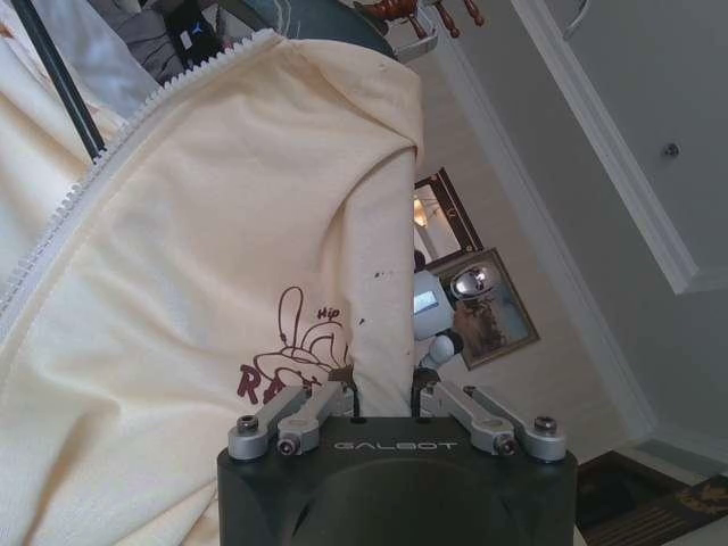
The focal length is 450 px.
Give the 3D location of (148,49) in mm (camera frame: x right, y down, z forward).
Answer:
(-1191, -1285, 2503)

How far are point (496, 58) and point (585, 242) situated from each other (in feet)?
5.056

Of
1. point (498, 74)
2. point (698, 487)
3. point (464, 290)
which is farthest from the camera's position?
point (498, 74)

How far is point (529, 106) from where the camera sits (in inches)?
126.11

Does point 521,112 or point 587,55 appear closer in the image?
point 587,55

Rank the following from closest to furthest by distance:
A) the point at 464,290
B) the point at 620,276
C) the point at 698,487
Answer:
1. the point at 464,290
2. the point at 698,487
3. the point at 620,276

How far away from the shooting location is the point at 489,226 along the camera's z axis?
3.668 metres

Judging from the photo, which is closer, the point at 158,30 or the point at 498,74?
the point at 158,30

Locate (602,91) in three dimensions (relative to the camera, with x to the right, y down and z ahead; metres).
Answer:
(1.442, -1.095, 2.618)

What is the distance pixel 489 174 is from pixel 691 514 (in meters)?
2.614

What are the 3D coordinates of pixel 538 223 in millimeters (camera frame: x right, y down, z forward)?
(1476, -433, 3653)

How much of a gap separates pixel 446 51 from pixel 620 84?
73.21 inches

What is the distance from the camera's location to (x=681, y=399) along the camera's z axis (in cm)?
293.3

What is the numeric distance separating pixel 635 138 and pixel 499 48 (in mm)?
1262

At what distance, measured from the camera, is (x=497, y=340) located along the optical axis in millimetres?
3505

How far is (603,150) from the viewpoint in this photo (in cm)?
269.2

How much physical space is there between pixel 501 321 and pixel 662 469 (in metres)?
1.385

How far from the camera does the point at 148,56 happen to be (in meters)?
2.485

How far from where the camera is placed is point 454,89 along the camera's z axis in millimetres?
3876

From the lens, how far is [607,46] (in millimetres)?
2429

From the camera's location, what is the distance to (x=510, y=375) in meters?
3.474

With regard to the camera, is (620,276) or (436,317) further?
(620,276)

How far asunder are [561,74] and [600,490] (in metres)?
2.860
